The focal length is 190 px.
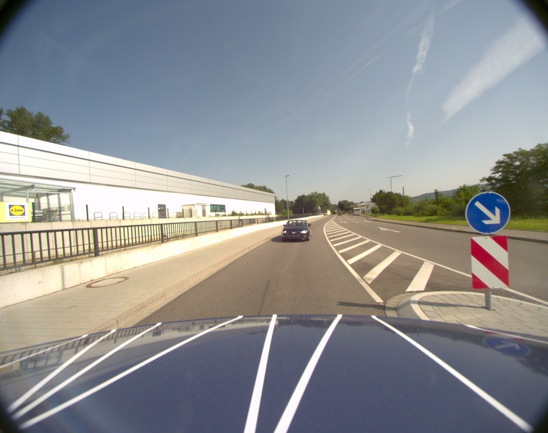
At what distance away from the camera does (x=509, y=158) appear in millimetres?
18585

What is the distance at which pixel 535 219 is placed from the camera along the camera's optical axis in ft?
47.8

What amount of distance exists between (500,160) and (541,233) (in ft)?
47.9

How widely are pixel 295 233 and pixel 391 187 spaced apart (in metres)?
50.5

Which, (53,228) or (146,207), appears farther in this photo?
(146,207)

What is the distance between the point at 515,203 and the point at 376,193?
43.1 m

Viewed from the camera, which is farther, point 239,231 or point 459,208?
point 459,208

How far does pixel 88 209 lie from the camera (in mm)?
18326

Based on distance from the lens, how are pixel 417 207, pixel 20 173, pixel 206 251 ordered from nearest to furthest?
pixel 206 251
pixel 20 173
pixel 417 207

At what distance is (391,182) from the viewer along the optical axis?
51.9 metres

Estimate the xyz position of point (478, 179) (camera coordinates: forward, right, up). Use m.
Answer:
(21.62, 22.88, 4.35)

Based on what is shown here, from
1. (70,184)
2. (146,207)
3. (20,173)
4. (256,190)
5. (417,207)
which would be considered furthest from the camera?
(256,190)

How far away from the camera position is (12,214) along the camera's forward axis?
957 centimetres

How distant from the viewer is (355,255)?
761cm

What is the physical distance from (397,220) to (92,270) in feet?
101

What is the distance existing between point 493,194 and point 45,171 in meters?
46.2

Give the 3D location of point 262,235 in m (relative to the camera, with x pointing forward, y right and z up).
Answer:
(16.18, -1.05, -1.43)

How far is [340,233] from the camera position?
1611cm

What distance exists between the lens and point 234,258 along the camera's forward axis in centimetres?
767

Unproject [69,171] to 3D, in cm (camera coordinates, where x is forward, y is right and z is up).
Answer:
(1708, -1826, 420)

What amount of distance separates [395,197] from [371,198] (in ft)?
62.9

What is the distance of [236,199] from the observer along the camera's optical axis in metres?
42.0

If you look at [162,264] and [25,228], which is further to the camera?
[25,228]
